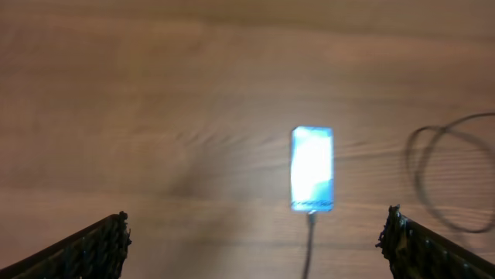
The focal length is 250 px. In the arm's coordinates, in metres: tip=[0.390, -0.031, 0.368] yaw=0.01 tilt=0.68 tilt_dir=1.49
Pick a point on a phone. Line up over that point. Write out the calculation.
Phone: pixel (312, 160)
Spot straight below the gripper: (231, 202)
Offset right in the picture ≈ 0.150 m
Offset up in the picture ≈ 0.082 m
Picture right, in the arm's axes = (cos(yaw), sin(yaw)) = (cos(0.01), sin(0.01)) = (1.000, 0.010)
Picture up, in the arm's axes = (-sin(yaw), cos(yaw)) = (-0.010, 1.000)
Move = offset right × picture right + offset up × picture up = 0.150 × (1.000, 0.010) + 0.082 × (-0.010, 1.000) = (0.149, 0.084) m
Goal = tip + move = (0.390, -0.031) + (0.149, 0.084) = (0.539, 0.053) m
Length of the move = √(0.149² + 0.084²) = 0.171 m
Lined up before moving (within 0.02 m)? 0.171 ≥ 0.02, so no
